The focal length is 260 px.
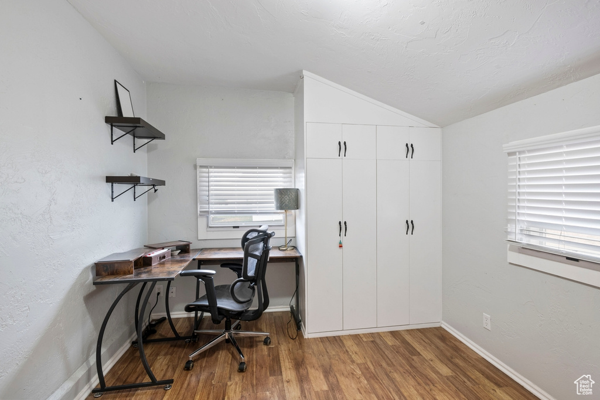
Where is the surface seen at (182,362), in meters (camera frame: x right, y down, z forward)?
(-1.01, 1.40, 2.27)

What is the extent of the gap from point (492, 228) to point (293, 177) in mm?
2066

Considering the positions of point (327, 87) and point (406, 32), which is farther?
point (327, 87)

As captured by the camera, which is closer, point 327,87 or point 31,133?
point 31,133

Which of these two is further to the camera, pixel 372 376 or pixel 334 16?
pixel 372 376

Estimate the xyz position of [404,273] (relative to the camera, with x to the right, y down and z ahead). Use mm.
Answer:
(1110, 782, 2812)

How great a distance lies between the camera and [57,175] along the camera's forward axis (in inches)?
65.2

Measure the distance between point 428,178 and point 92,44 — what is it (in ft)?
10.5

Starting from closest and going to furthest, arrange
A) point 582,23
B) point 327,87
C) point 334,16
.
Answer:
1. point 582,23
2. point 334,16
3. point 327,87

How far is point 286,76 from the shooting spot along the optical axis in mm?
2758

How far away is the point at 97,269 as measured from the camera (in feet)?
6.44

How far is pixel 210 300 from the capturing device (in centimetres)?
217

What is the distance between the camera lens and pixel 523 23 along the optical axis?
1.42 meters

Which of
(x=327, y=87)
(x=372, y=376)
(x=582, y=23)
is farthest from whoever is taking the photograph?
(x=327, y=87)

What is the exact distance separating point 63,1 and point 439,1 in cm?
230

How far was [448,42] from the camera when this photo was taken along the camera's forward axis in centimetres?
172

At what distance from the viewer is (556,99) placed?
5.84 ft

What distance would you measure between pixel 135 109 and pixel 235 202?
1.42 meters

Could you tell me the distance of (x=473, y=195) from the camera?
8.05 ft

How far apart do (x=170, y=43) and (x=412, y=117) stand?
7.82ft

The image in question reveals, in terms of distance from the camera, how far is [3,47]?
1307 mm

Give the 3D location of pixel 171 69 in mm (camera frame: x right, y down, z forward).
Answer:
(-1292, -1313, 2660)

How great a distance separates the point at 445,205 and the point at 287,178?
1.80m
